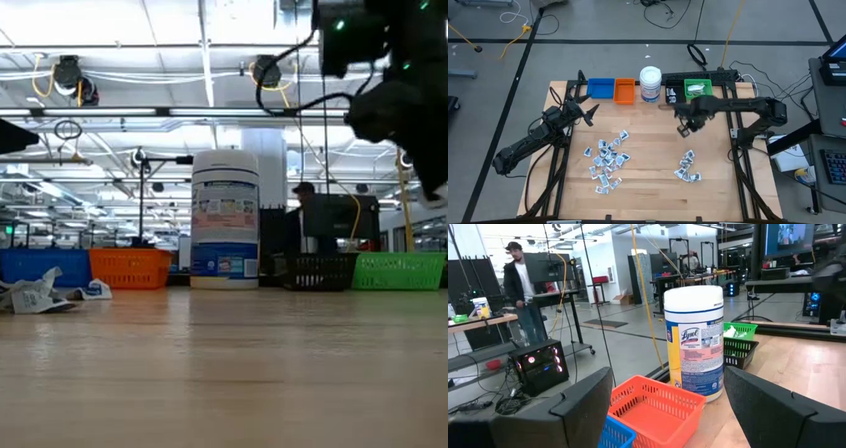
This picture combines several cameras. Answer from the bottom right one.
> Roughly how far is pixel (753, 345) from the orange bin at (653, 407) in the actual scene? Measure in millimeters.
304 mm
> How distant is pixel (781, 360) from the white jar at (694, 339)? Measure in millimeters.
337 mm
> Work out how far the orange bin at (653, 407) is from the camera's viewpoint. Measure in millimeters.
384 mm
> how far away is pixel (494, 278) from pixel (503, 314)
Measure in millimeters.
1438 mm
